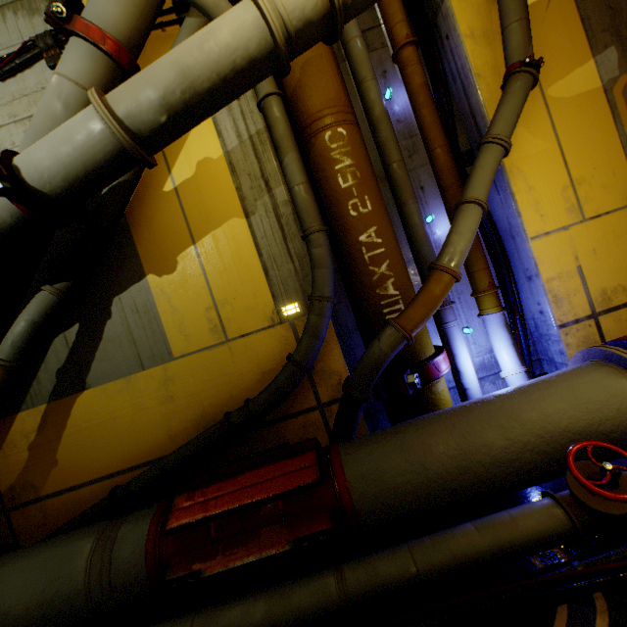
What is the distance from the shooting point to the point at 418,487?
92.7 inches

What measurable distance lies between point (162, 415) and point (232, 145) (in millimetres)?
3243

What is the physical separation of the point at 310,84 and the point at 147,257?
8.59ft

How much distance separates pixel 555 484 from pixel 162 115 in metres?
4.36

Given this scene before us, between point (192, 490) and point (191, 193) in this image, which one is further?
point (191, 193)

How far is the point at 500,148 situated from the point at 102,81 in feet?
13.0

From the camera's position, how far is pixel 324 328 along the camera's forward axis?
133 inches

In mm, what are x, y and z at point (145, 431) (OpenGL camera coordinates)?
(-1966, -1381, -3668)

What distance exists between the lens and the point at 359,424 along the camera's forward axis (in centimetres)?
363

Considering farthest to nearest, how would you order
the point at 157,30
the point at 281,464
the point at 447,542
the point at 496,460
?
the point at 157,30
the point at 281,464
the point at 496,460
the point at 447,542

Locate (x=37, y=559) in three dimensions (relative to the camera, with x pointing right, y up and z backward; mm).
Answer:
(-2299, -2054, -2613)

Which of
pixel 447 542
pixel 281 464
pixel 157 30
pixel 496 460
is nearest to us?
pixel 447 542

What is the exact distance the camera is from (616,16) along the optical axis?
3.53m

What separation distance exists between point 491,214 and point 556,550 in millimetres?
3517

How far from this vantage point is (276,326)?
3.63 m

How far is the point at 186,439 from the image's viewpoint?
3.66m

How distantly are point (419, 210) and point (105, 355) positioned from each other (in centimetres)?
405

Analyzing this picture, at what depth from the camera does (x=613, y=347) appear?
2.62 metres

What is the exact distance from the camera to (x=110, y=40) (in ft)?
9.49

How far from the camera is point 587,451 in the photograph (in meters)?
1.92

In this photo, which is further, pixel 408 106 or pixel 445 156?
pixel 408 106

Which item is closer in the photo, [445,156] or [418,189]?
[445,156]

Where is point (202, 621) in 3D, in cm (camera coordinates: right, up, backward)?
(-72, -200, -204)
